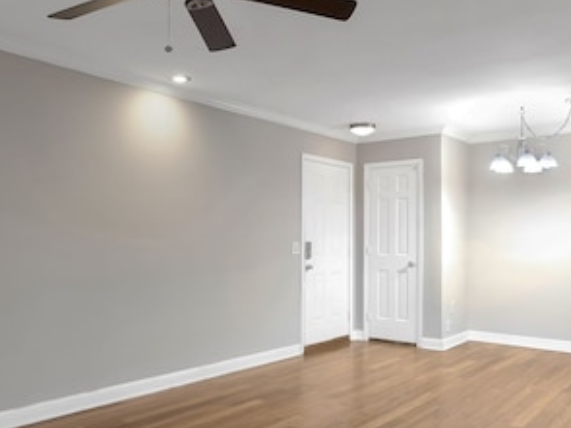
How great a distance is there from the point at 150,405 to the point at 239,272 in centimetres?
154

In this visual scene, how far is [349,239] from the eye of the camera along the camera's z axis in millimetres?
6806

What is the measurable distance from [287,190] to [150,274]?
6.25ft

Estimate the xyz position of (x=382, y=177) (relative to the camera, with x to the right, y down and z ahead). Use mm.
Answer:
(1140, -425, 6719)

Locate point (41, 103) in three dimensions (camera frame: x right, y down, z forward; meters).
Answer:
(-1.65, -0.74, 3.79)

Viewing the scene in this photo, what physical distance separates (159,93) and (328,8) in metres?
2.79

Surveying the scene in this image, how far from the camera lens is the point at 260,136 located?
5532mm

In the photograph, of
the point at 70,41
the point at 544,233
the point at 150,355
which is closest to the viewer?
the point at 70,41

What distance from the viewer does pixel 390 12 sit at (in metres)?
3.14

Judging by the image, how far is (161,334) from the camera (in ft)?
14.8

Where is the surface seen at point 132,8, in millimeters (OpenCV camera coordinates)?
(-836, -1113, 3090)

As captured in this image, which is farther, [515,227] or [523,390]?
[515,227]

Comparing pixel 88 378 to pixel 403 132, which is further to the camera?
pixel 403 132

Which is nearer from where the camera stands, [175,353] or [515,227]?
[175,353]

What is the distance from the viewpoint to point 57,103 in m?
3.87

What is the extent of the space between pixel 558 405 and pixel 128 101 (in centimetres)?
396

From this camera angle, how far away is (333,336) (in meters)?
6.56

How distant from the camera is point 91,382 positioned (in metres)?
4.00

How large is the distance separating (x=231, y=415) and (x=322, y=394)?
868 millimetres

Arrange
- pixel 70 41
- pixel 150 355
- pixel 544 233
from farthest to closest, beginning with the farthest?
1. pixel 544 233
2. pixel 150 355
3. pixel 70 41

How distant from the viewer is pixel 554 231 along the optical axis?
20.3 feet

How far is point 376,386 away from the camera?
4.69 meters

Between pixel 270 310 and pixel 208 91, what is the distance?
2196 mm
